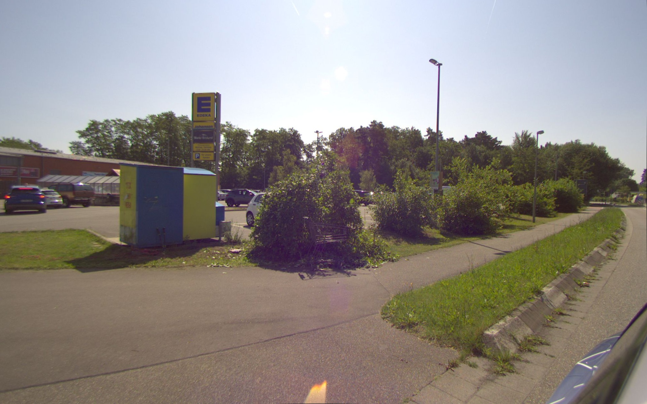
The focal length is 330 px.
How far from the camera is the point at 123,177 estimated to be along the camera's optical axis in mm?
8976

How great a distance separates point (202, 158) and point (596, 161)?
288 feet

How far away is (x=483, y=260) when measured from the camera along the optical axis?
28.5ft

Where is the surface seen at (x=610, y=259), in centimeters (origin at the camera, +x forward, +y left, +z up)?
(833, -724, -146)

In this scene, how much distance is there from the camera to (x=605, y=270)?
6.94 m

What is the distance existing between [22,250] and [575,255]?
518 inches

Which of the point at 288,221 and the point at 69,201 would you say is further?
the point at 69,201

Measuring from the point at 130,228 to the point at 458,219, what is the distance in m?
14.0

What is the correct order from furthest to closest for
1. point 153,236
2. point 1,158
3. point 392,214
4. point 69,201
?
point 1,158, point 69,201, point 392,214, point 153,236

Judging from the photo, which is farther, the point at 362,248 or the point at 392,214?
the point at 392,214

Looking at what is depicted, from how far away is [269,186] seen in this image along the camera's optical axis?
928 centimetres

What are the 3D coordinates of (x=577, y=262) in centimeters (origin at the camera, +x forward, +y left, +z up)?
(704, -545, -130)

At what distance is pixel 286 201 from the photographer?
845 centimetres

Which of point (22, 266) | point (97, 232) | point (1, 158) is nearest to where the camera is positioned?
point (22, 266)

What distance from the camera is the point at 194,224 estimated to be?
9.67 m

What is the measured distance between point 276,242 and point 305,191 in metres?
1.55

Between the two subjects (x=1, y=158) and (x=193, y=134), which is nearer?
(x=193, y=134)

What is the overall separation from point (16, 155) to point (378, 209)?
43083mm

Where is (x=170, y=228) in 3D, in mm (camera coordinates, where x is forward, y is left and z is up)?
(8860, 3942, -784)

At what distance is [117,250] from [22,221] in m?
10.0

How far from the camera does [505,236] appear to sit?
14.4 meters

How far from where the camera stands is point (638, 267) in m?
7.30

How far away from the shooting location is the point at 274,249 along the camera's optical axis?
8677 mm
